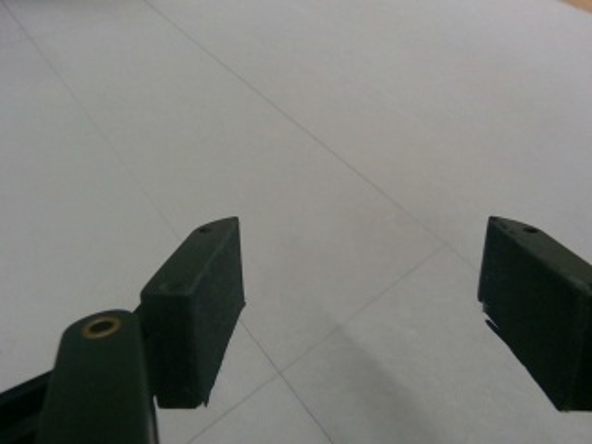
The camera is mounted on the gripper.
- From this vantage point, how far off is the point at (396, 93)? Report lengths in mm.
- From the viewpoint of this photo, the point at (396, 93) is 257 mm away.
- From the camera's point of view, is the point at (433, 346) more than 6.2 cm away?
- Yes.
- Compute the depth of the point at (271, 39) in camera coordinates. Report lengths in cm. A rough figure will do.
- The point at (271, 39) lies at roughly 30 cm from the camera.
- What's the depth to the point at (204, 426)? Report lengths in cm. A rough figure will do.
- The distance from the camera to the point at (204, 426) is 14 cm.
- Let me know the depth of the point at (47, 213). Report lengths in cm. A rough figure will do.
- Measured from the camera, the point at (47, 213) is 20 cm away.
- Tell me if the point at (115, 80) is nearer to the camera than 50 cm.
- Yes.
